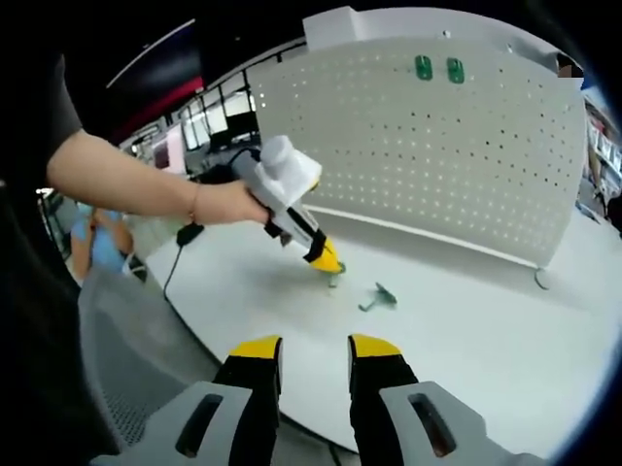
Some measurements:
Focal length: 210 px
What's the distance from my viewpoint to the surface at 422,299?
261mm
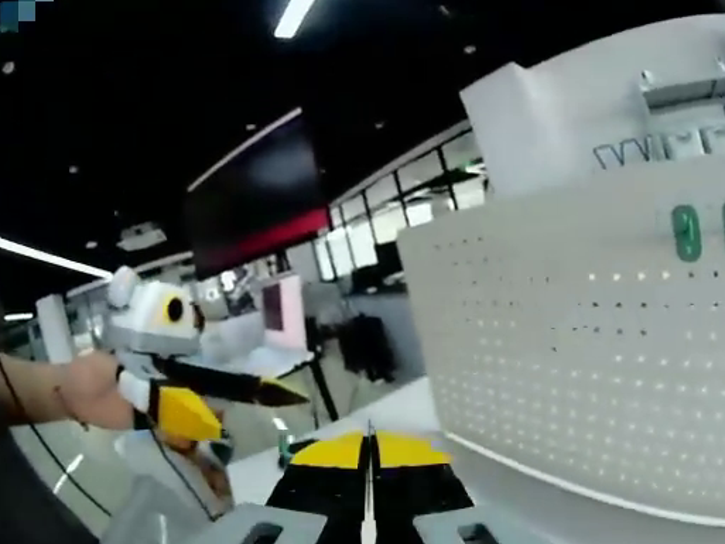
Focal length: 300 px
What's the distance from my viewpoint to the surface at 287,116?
698mm
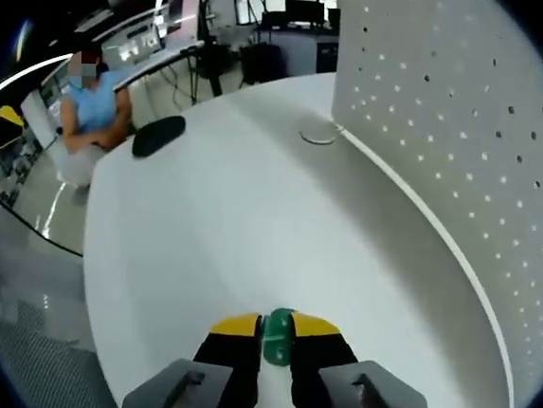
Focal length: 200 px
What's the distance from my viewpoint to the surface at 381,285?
140mm
